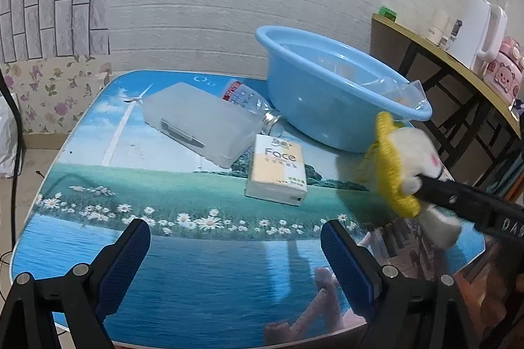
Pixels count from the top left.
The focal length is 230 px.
> Based on this photo, what's the distance between the blue basin @ (327, 117) and the tissue pack @ (278, 170)? Use cm. Reply in plain English.
Measured point to point, the blue basin and the tissue pack are 8.6 centimetres apart.
> how wide would u say the tissue pack is
Use cm. Reply in plain English.
The real-world width of the tissue pack is close to 4.8 centimetres.
> Measure how far the plush toy @ (407, 162) and the bottle @ (248, 98) are from each other. Use cm. Reply in plain English.
Going straight from the plush toy to the bottle covers 16.9 centimetres.
> Is it the bottle or the plush toy that's closer to the camera? Reply in plain English.
Of the two, the bottle and the plush toy, the one nearest the camera is the plush toy.
> distance camera the blue basin
Use cm. Reply in plain English.
The estimated depth of the blue basin from the camera is 21.9 centimetres.
